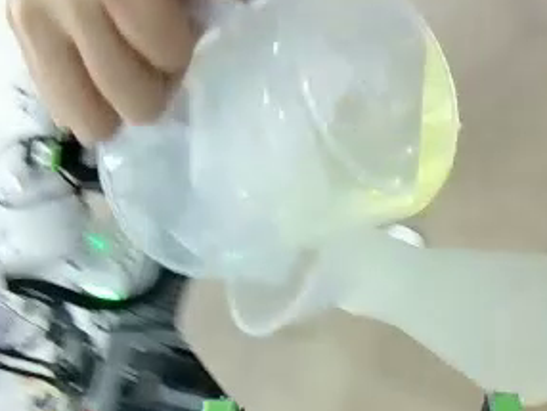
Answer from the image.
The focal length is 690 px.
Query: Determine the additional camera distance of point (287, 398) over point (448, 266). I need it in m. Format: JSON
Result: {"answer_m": 0.338}
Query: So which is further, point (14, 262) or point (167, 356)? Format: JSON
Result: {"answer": "point (167, 356)"}
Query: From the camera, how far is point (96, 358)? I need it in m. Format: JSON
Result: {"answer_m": 2.013}
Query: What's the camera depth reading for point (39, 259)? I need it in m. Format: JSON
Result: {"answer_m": 0.815}
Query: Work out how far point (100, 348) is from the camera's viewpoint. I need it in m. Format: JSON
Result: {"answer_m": 1.979}
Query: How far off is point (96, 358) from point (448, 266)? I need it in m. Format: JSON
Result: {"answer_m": 1.810}
